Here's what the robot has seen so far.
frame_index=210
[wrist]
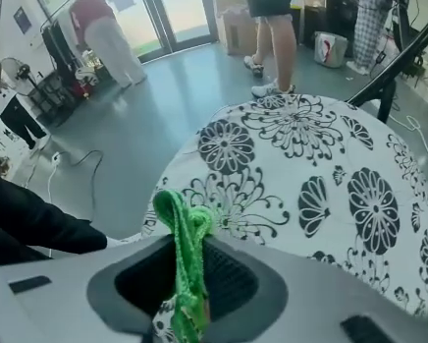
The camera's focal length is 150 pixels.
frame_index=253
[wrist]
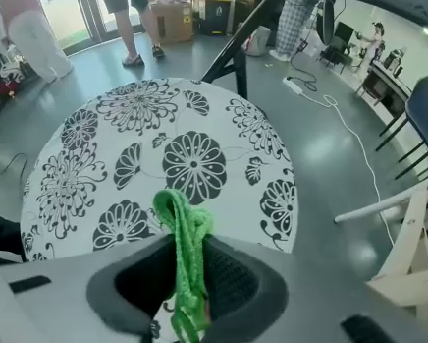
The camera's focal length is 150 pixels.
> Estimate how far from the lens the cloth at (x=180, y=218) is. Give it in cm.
About 10.2 centimetres
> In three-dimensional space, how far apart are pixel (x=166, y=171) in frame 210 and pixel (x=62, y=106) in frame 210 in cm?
About 308.2 centimetres
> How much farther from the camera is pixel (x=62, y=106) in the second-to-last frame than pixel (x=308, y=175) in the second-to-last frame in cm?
About 143.9 centimetres
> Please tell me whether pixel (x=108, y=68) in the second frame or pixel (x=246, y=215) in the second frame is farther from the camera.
Pixel (x=108, y=68) in the second frame
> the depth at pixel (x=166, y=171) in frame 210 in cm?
About 18.9 centimetres
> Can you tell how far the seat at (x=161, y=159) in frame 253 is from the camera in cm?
About 18.3 centimetres
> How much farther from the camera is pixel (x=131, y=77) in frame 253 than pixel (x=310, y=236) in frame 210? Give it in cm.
81.4 centimetres
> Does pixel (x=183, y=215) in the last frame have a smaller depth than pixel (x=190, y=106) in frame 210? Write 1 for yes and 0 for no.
1
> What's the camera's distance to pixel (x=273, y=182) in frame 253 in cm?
About 17.8 centimetres
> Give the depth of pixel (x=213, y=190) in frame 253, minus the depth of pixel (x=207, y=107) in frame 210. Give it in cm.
-78.3 centimetres
